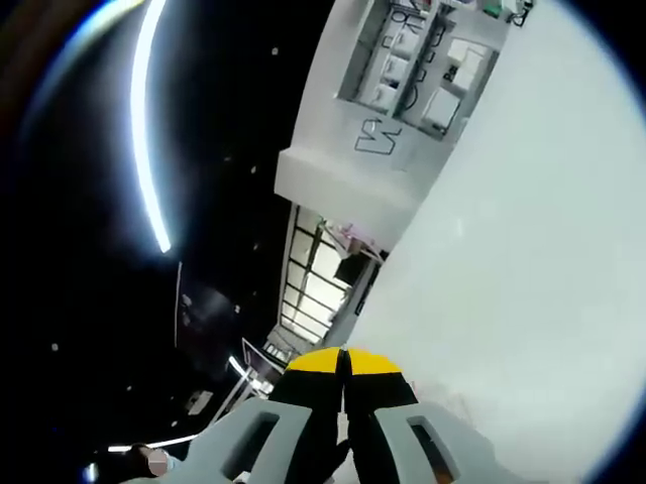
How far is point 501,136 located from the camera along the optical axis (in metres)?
0.28

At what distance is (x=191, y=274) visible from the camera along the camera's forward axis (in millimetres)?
700

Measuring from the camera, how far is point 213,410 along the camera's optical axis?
3963 millimetres

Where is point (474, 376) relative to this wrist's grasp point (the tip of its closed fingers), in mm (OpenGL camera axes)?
(108, -53, -3)

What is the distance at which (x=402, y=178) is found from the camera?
254.2 cm

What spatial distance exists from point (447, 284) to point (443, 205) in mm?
335

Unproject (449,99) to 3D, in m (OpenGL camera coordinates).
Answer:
(1.146, 1.530, -1.507)

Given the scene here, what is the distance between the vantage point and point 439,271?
352 mm

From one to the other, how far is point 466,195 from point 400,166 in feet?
7.78

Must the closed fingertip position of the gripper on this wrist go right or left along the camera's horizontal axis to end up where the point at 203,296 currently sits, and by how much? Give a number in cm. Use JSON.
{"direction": "left", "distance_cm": 54.2}

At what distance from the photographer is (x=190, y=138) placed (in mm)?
1722

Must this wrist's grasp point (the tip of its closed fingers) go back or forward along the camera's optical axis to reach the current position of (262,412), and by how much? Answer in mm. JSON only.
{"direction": "back", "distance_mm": 79}

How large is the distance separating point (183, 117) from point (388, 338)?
8.553 ft

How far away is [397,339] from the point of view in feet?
1.21

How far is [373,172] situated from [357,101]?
38.50 inches

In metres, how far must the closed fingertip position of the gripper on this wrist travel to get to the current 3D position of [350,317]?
2.69

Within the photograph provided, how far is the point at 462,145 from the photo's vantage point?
0.59m

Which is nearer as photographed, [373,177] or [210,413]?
[373,177]

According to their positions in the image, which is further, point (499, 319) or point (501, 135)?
point (501, 135)

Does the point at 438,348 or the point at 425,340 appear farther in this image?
the point at 425,340

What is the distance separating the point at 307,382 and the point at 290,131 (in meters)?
3.43

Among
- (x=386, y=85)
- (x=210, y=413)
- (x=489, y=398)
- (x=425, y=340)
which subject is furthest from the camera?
(x=210, y=413)

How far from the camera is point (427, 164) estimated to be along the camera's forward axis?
2325 millimetres

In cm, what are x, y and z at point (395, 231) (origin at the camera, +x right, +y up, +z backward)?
(81.8, 26.9, -285.0)

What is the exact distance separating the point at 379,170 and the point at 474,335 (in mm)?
2728

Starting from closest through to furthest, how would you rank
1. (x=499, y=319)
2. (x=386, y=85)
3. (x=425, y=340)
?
(x=499, y=319)
(x=425, y=340)
(x=386, y=85)

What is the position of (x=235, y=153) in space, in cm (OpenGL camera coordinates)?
(-134.9, 131.2, -242.7)
